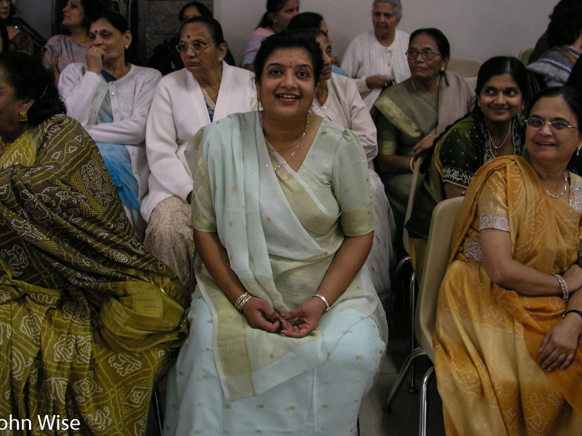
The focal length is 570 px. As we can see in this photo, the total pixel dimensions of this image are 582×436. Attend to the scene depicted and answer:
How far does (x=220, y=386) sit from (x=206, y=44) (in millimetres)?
1743

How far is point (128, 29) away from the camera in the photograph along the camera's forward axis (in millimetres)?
3124

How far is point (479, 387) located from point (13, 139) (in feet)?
6.06

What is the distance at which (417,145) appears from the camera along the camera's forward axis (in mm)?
2783

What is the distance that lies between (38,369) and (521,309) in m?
1.52

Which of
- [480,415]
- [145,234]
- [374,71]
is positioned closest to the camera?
[480,415]

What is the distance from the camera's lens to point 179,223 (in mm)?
2436

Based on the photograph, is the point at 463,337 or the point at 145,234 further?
the point at 145,234

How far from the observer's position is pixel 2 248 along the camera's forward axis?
1.85 meters

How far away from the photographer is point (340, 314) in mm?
1811

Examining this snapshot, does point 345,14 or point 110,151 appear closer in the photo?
point 110,151

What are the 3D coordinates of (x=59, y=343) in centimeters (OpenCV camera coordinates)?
(-73, 40, 178)

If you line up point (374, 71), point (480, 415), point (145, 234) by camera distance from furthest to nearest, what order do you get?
point (374, 71)
point (145, 234)
point (480, 415)

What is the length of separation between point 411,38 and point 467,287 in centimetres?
179

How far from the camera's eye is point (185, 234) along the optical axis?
7.87 feet

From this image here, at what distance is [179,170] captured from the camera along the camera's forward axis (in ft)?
8.65

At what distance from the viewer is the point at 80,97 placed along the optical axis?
2.85m

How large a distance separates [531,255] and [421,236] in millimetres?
552

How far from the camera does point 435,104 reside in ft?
10.3

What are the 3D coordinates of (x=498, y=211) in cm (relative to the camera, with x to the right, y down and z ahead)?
(65, -2, 179)

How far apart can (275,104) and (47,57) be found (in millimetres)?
2264

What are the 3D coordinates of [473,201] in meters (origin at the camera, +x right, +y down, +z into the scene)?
(0.60, -0.05, 1.86)

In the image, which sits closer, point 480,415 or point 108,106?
point 480,415
